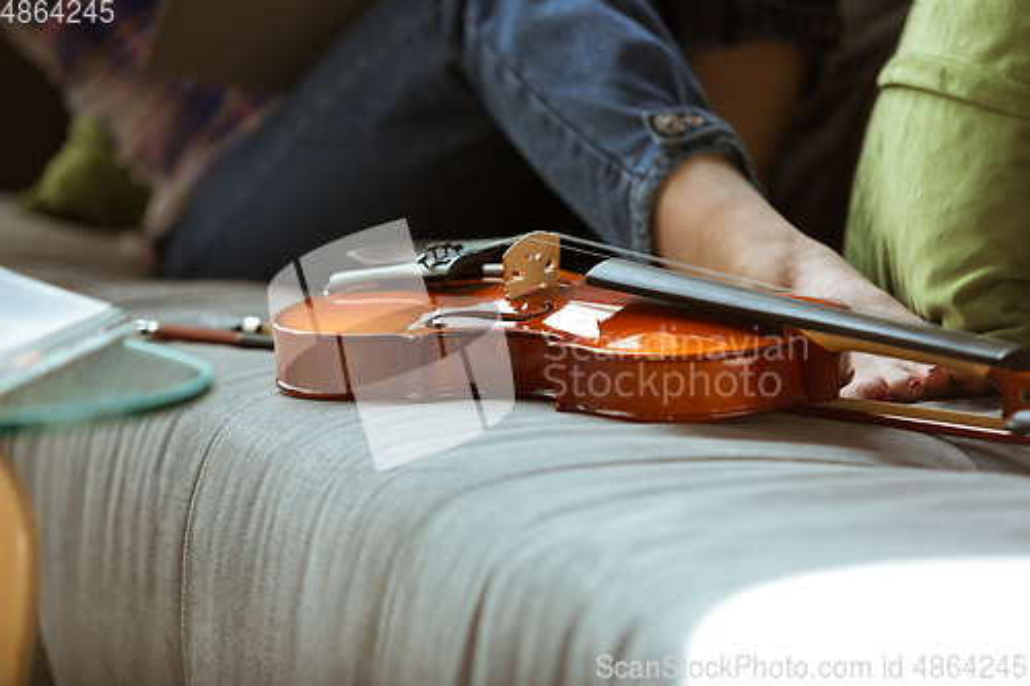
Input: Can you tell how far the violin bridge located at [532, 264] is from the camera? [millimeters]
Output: 562 mm
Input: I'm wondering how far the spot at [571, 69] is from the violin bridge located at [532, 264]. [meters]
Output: 0.125 m
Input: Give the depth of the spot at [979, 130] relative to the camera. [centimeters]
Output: 55.2 cm
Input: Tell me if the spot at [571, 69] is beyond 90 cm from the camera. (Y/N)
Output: N
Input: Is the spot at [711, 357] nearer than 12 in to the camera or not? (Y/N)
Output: N
